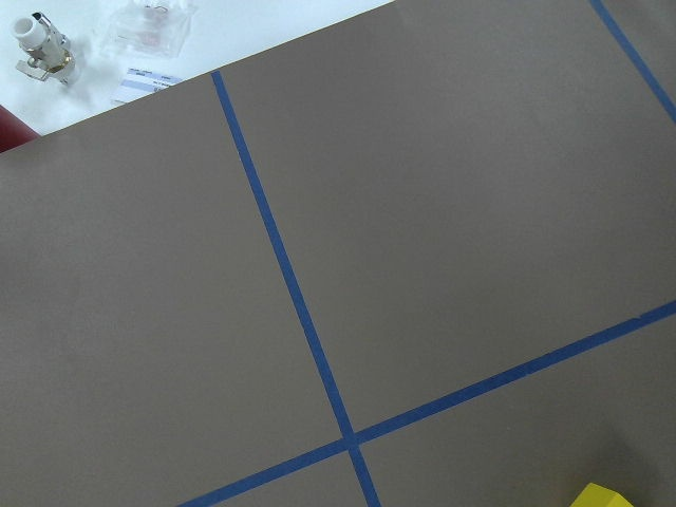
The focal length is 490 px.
what depth is the surface at (405, 479) at
I need it in inches.
Answer: 16.0 in.
Camera distance of the surface at (237, 235)? I need it in inches.
Answer: 18.9 in.
Please tell me whether the surface at (210, 73) or the surface at (127, 492) is farther from the camera.
Answer: The surface at (210, 73).
